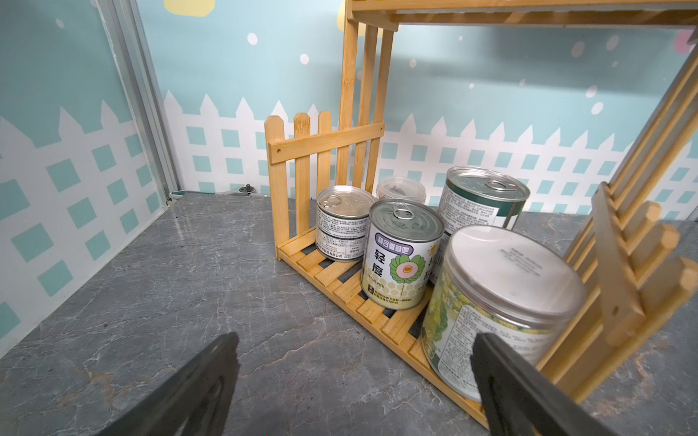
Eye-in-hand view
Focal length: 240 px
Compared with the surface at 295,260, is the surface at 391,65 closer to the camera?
nope
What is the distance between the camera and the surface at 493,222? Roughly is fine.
8 in
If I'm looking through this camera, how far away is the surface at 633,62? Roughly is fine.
17 in
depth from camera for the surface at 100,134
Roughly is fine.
13 in
